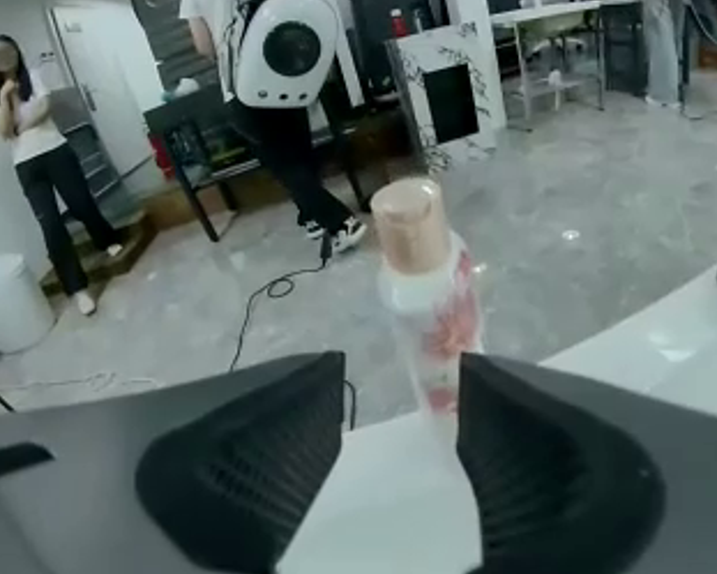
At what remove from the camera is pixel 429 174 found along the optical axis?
78.21 inches

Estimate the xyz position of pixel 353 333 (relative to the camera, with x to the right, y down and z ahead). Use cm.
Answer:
(-1.6, 15.9, 123.0)

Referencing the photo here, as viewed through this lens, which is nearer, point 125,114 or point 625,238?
point 625,238

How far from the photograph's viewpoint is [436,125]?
1.801 meters

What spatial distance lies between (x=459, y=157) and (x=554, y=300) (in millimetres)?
1236

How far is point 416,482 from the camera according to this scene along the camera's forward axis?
0.905 feet

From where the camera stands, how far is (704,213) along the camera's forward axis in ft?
3.177

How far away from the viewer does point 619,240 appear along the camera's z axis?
3.525 feet

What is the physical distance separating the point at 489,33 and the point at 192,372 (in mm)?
2562

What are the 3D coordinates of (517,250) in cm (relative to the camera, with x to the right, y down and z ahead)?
(60.3, -12.0, 124.4)

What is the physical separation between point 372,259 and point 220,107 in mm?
1164

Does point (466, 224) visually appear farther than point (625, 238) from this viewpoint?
Yes

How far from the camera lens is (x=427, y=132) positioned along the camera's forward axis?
1821 mm

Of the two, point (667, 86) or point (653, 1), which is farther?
point (667, 86)

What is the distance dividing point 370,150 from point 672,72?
2260 millimetres

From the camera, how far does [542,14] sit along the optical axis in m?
1.528

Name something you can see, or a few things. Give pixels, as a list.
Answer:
- bottle [425, 287]

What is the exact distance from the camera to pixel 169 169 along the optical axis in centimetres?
265.0
